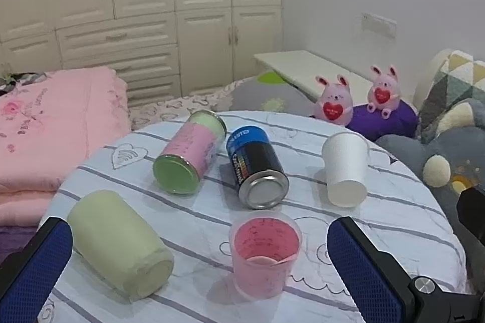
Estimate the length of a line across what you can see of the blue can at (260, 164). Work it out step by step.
True size ≈ 5.8 cm
Endpoints: (235, 176), (277, 157)
Size in pixels = √((277 − 235)² + (176 − 157)²) = 46 px
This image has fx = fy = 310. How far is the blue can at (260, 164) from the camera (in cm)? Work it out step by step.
Depth = focal length × true size ÷ size in pixels = 310 × 5.8 ÷ 46 = 39.1 cm
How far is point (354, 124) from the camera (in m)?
0.836
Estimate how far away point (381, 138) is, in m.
0.819
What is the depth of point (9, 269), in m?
0.072
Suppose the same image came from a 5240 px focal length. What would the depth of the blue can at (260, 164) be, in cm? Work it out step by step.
Depth = focal length × true size ÷ size in pixels = 5240 × 5.8 ÷ 46 = 660.7 cm
